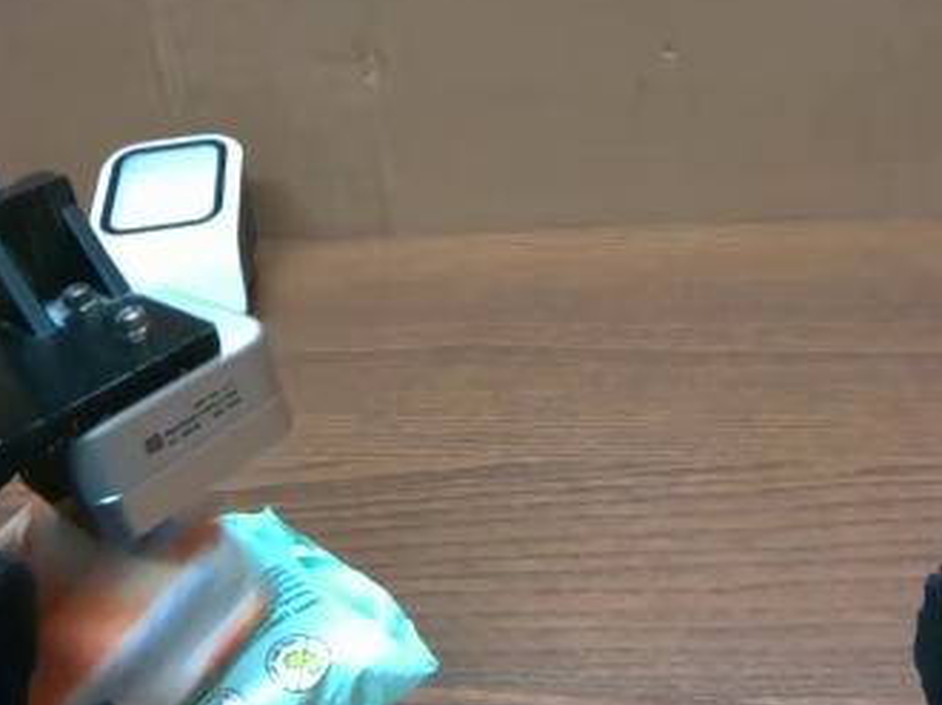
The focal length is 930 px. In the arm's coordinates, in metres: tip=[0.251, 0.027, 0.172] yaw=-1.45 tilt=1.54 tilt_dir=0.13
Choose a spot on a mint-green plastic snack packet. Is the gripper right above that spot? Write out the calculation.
Mint-green plastic snack packet: pixel (332, 660)
Where the gripper would land: below the picture
Offset right in the picture ≈ -0.039 m
Offset up in the picture ≈ 0.063 m
Picture right, in the arm's axes = (cos(yaw), sin(yaw)) = (cos(-1.45), sin(-1.45)) = (0.121, -0.993)
Picture up, in the arm's axes = (-sin(yaw), cos(yaw)) = (0.993, 0.121)
Move = offset right · picture right + offset up · picture up = -0.039 · (0.121, -0.993) + 0.063 · (0.993, 0.121) = (0.058, 0.046) m
New position = tip + move = (0.251, 0.027) + (0.058, 0.046) = (0.309, 0.073) m
Distance to move = √(0.058² + 0.046²) = 0.074 m
Lined up (within 0.02 m)? 0.074 ≥ 0.02, so no
